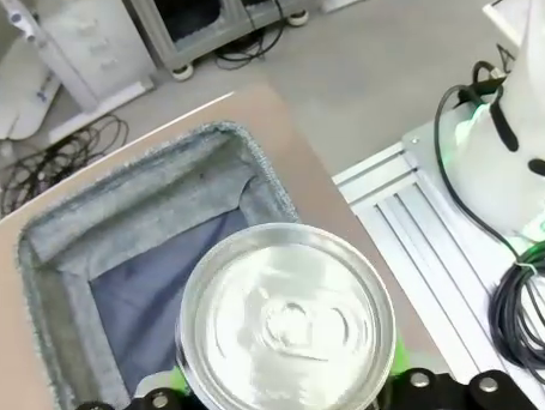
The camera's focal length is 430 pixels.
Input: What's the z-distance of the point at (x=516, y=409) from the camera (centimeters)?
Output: approx. 8.3 centimeters
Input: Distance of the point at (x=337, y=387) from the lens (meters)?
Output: approx. 0.103 meters
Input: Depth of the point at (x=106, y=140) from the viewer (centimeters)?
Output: approx. 152.3 centimeters
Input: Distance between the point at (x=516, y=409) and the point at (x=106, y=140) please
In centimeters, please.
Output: approx. 161.6 centimeters
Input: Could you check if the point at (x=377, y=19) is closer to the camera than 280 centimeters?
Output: yes
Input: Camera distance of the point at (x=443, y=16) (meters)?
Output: approx. 1.581 meters
